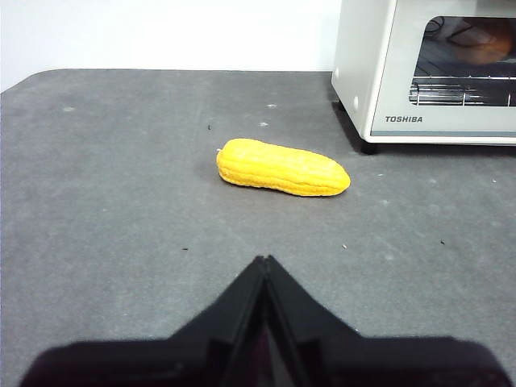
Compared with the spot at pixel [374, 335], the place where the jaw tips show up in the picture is higher.
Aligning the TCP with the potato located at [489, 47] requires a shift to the right.
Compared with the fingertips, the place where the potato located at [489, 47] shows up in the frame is higher.
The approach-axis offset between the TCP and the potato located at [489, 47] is 285 mm.
